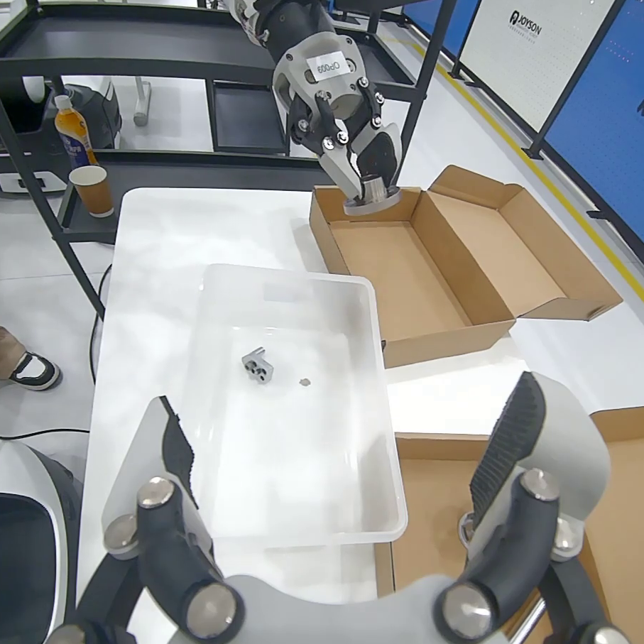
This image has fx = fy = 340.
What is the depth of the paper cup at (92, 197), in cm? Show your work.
True size ≈ 12.0 cm
Endpoints: (86, 165), (96, 217)
Apparent size = √((96 − 86)² + (217 − 165)²) = 53 px
Distance = focal length × true size / apparent size = 340 × 12.0 / 53 = 77.0 cm
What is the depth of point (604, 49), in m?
1.74
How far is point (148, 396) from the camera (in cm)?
37.6
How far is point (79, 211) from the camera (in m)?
0.80
